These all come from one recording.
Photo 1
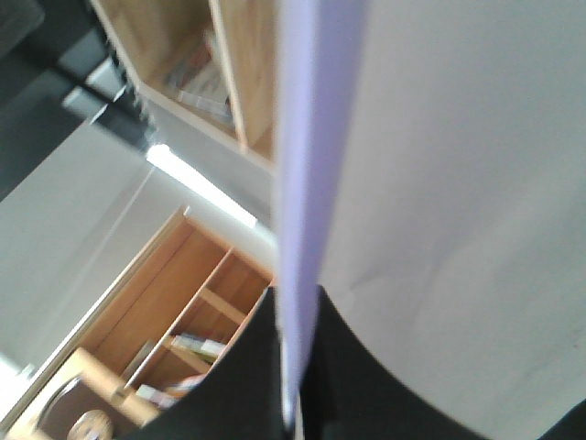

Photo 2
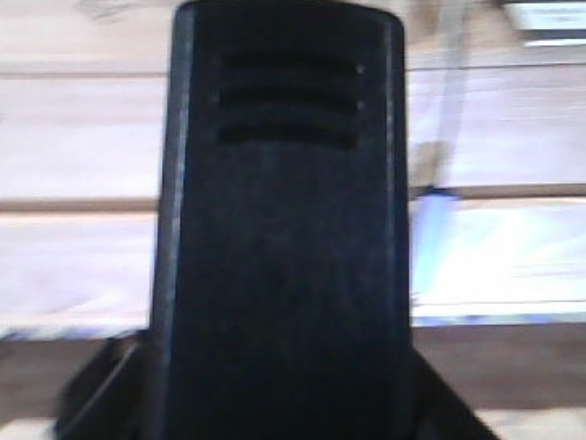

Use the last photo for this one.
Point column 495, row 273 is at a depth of 838mm.
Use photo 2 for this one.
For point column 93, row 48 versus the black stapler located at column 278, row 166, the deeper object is point column 93, row 48.
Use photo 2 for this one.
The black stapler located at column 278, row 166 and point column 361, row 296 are 19mm apart.
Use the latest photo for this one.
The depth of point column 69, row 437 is 93mm.
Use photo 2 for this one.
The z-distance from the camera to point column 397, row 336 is 99mm.
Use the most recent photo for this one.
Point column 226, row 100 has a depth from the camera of 102mm.
